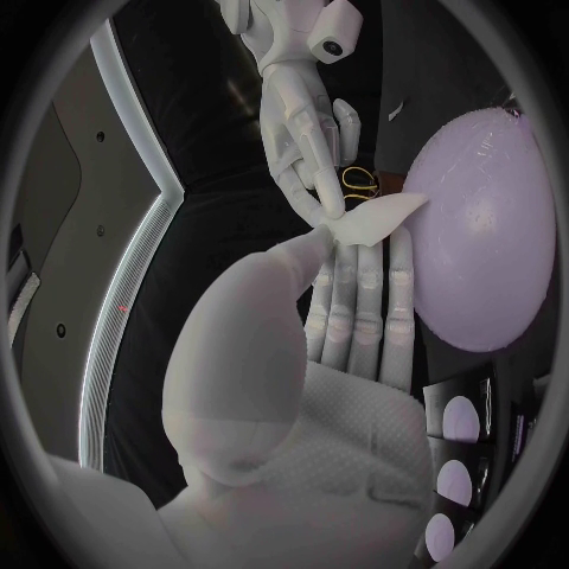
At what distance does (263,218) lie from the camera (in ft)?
3.136

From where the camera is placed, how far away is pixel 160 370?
732 millimetres

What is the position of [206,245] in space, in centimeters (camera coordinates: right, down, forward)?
(-54.2, -22.0, 100.5)

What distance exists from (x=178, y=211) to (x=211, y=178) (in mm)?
439

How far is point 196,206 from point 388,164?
145.5 cm

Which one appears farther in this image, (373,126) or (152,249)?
(152,249)

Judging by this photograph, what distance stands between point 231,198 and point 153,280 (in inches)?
32.95

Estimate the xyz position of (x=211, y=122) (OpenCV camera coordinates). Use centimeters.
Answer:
(-57.4, -100.7, 91.2)

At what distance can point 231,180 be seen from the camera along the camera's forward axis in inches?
48.42

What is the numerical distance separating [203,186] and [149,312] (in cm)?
104.9

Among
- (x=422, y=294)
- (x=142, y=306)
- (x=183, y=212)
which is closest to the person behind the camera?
(x=422, y=294)

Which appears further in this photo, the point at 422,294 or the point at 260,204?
the point at 260,204

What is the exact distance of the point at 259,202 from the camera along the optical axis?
1.029 meters

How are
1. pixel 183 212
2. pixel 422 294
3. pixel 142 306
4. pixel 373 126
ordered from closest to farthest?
pixel 422 294, pixel 373 126, pixel 142 306, pixel 183 212

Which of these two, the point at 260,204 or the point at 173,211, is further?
the point at 173,211

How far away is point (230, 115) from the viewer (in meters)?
0.875

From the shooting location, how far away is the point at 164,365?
737mm

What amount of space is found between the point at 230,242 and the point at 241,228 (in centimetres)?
10.1

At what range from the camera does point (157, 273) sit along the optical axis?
3.492ft

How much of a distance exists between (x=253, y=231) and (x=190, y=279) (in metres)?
0.479

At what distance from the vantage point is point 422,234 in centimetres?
8.9

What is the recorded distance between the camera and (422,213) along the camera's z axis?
8.7 cm

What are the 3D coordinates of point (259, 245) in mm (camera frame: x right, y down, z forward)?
(-152, -180, 879)
